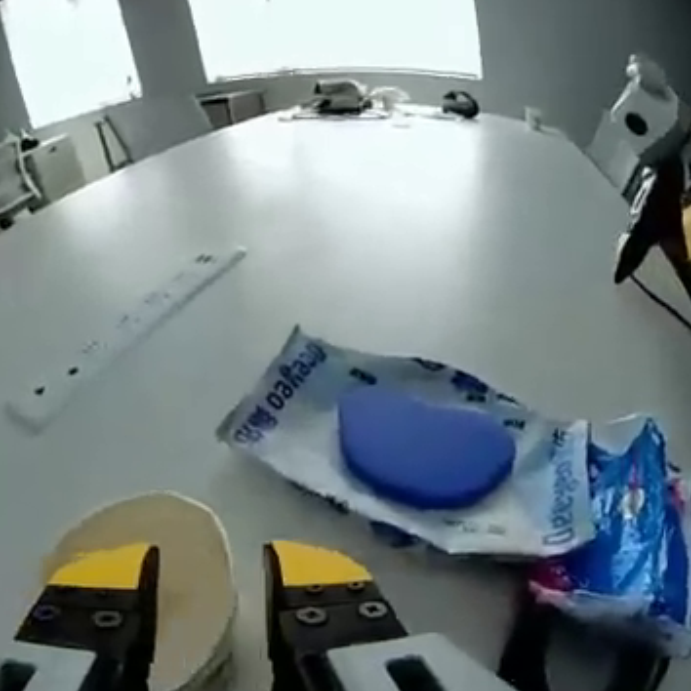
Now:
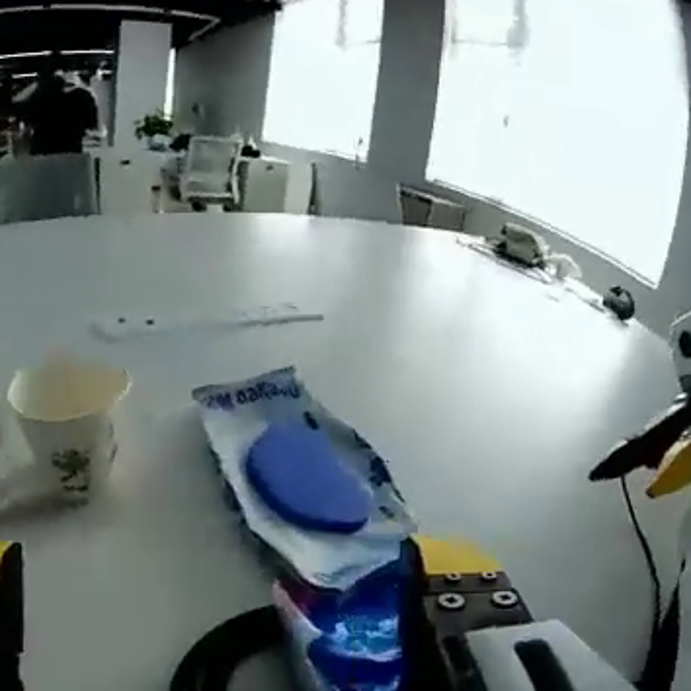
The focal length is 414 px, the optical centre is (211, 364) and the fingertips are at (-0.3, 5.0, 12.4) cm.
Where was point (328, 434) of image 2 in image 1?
[393, 379]
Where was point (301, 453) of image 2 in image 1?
[396, 419]
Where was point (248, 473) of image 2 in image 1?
[370, 486]
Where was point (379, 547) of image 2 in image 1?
[542, 465]
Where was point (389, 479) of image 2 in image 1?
[484, 386]
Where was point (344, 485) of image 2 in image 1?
[463, 422]
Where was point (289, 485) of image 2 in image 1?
[420, 466]
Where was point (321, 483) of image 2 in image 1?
[444, 437]
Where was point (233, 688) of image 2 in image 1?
[550, 684]
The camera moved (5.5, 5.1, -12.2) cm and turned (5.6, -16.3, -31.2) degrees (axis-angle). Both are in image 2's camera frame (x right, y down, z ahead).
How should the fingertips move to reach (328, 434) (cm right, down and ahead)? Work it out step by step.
Match in image 1: (393, 379)
Lens distortion: small
Without the rotation = (393, 379) rotated by (-5.6, 16.3, 31.2) degrees = (502, 572)
Disparity in x = 502 - 328 = 174 px
Pixels from centre = 502 - 211 = 291 px
Depth = (focal length * move right - pixels from centre * move ahead) / disparity = (414 * 5.5 - 291 * (-12.2)) / 174 = (2277 - (-3550.2)) / 174 = 5827.2 / 174 = 33.5 cm
Right of the camera: about 9.9 cm
Down from the camera: about 5.8 cm
From the fingertips = (right, down, depth) - fingertips = (9.9, 5.8, 33.5) - (-0.3, 5.0, 12.4) = (10.2, 0.8, 21.1) cm
Between the fingers? no
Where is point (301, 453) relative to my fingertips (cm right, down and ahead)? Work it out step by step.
Match in image 1: (396, 419)
Lens distortion: significant, but it mostly cancels in the depth
Without the rotation = (396, 419) rotated by (-5.6, 16.3, 31.2) degrees = (481, 616)
Disparity in x = 481 - 301 = 180 px
Pixels from centre = 481 - 211 = 270 px
Depth = (focal length * move right - pixels from centre * move ahead) / disparity = (414 * 5.5 - 270 * (-12.2)) / 180 = (2277 - (-3294)) / 180 = 5571 / 180 = 30.9 cm
Right of the camera: about 7.0 cm
Down from the camera: about 6.9 cm
From the fingertips = (right, down, depth) - fingertips = (7.0, 6.9, 30.9) - (-0.3, 5.0, 12.4) = (7.3, 1.9, 18.5) cm
Between the fingers? no
